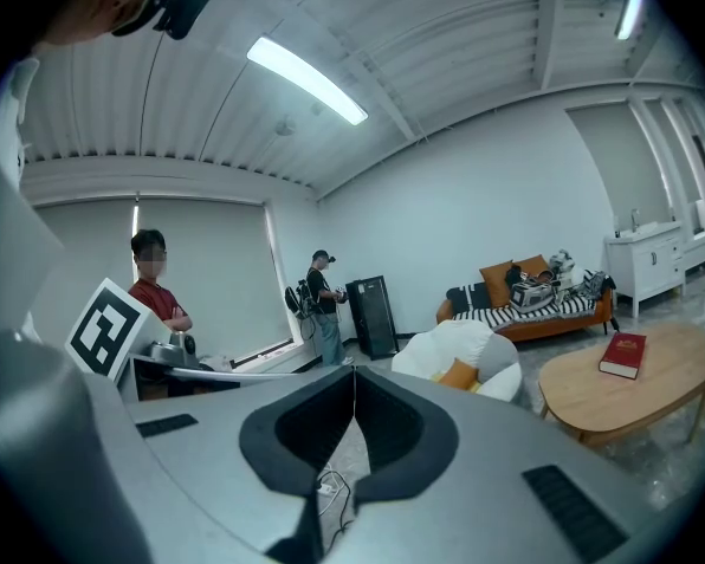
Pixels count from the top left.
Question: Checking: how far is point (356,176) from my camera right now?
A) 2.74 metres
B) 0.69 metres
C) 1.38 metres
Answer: A

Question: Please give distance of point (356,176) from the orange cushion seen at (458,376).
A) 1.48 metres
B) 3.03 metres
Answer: B

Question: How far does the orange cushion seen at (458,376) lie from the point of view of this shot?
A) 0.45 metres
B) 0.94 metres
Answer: B

